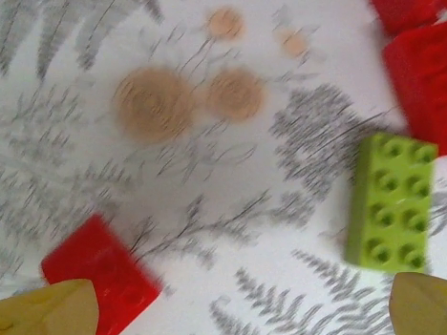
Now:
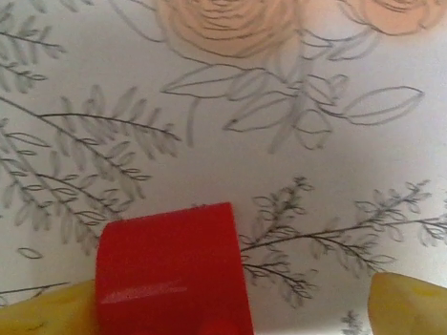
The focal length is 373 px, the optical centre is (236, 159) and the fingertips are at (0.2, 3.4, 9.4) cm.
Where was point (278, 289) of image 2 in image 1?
[195, 261]
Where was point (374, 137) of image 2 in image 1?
[236, 170]
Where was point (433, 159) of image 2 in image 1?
[268, 178]
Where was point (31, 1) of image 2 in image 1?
[60, 126]
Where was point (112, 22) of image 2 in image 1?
[98, 131]
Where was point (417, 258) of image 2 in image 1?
[273, 232]
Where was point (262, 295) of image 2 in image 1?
[186, 266]
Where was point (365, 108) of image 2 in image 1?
[228, 156]
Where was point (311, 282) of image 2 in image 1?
[214, 253]
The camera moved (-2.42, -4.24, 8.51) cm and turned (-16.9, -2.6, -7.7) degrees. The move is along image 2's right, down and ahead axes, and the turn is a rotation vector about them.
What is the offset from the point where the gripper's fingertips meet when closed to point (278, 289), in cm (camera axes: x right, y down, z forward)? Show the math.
In image 1: (195, 261)
Lens distortion: small
Without the rotation = (195, 261) rotated by (16.9, 2.6, 7.7) degrees = (208, 144)
Shift in y = 144 - 289 = -145 px
Pixels from centre = 144 - 159 = -15 px
Depth = (focal length × move down - pixels from centre × move ahead) / shift = (373 × (-4.24) - (-15) × 8.51) / (-145) = (-1581.52 - (-127.65)) / (-145) = -1453.87 / (-145) = 10.0 cm
Right of the camera = (x - centre x) × depth / focal length = (278 - 236) × 10.0 / 373 = 1.1 cm
Down from the camera = (y - centre y) × depth / focal length = (289 - 159) × 10.0 / 373 = 3.5 cm
Offset = (right, down, depth) - fingertips = (1.1, 3.5, 10.0) - (0.2, 3.4, 9.4) = (0.9, 0.1, 0.6) cm
Between the fingers? maybe
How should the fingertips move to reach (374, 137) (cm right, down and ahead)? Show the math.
In image 1: (236, 170)
Lens distortion: small
Without the rotation = (236, 170) rotated by (16.9, 2.6, 7.7) degrees = (259, 59)
Shift in x = 259 - 374 = -115 px
Pixels from centre = 259 - 236 = 23 px
Depth = (focal length × move right - pixels from centre × move ahead) / shift = (373 × (-2.42) - 23 × 8.51) / (-115) = (-902.66 - 195.73) / (-115) = -1098.39 / (-115) = 9.6 cm
Right of the camera = (x - centre x) × depth / focal length = (374 - 236) × 9.6 / 373 = 3.6 cm
Down from the camera = (y - centre y) × depth / focal length = (137 - 159) × 9.6 / 373 = -0.6 cm
Offset = (right, down, depth) - fingertips = (3.6, -0.6, 9.6) - (0.2, 3.4, 9.4) = (3.4, -4.0, 0.2) cm
Between the fingers? no
